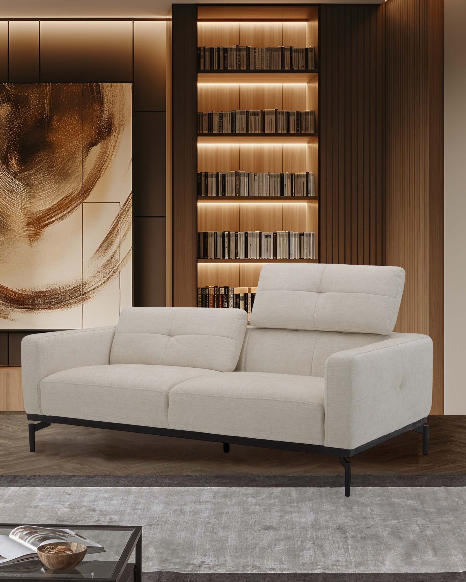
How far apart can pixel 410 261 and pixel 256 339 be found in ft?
5.03

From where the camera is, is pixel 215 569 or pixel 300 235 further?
pixel 300 235

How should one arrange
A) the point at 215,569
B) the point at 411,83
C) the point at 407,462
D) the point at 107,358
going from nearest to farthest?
the point at 215,569
the point at 407,462
the point at 107,358
the point at 411,83

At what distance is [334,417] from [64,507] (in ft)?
3.76

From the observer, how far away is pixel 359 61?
190 inches

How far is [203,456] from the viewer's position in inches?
125

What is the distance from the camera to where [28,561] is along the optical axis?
4.27 feet

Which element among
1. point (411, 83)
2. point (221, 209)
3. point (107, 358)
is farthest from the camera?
point (221, 209)

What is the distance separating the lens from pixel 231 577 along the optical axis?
182 centimetres

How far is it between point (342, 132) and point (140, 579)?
4026 millimetres

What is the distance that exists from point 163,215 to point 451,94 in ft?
8.18

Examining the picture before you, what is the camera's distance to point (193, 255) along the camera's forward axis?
488 cm

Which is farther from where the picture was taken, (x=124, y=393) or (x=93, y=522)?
(x=124, y=393)

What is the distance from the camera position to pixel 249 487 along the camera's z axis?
2641 millimetres

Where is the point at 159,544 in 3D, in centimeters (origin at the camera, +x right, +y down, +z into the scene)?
(-25, 85, 206)

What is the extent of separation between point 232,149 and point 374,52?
1.36 m

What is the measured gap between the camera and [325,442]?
2.61 metres

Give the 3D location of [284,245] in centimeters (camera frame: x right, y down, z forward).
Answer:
(41, -37, 495)

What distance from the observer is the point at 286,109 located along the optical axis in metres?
5.17

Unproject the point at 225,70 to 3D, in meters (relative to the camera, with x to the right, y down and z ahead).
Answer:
(-0.06, -1.73, 4.80)

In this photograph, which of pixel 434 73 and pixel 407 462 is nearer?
pixel 407 462

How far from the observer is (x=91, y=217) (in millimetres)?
5141

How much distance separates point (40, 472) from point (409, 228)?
2.95 metres
